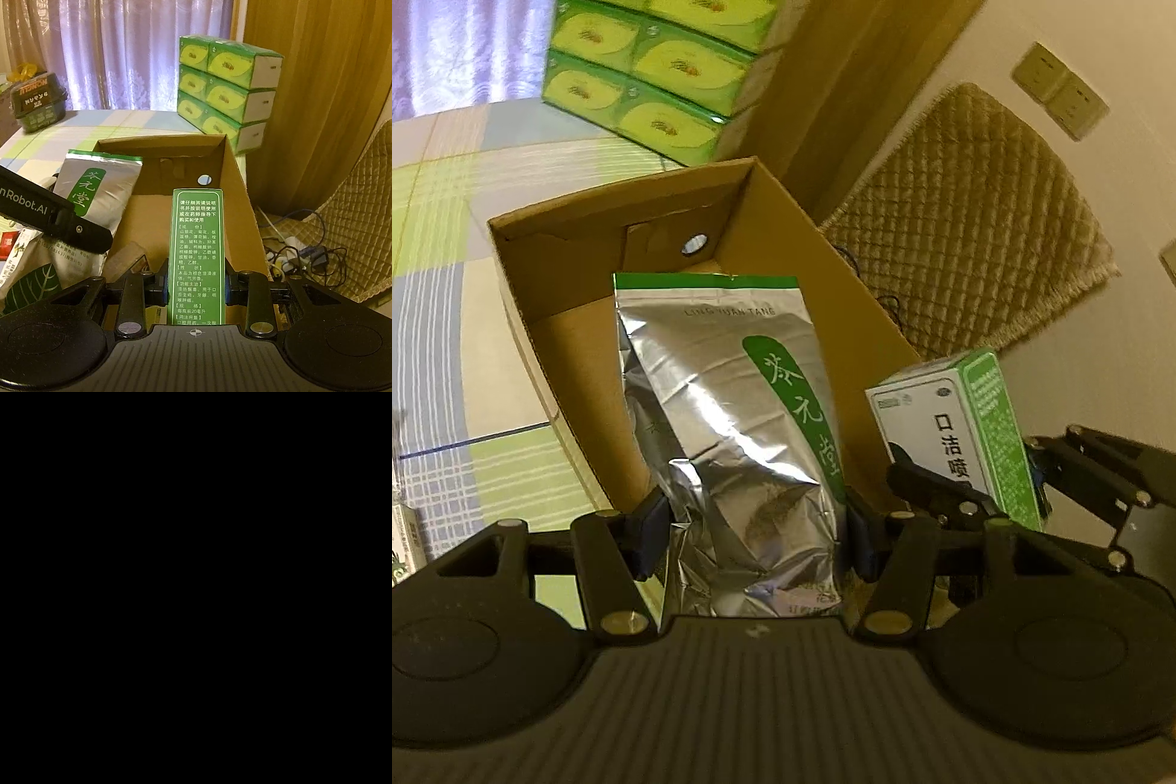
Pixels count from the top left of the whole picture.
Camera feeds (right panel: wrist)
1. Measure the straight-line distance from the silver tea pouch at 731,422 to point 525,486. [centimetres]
24 centimetres
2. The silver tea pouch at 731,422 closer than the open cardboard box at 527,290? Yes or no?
yes
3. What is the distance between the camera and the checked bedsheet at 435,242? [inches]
12 inches
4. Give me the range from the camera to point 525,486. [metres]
0.28 metres
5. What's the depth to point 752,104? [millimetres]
445 millimetres
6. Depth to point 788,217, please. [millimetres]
330 millimetres
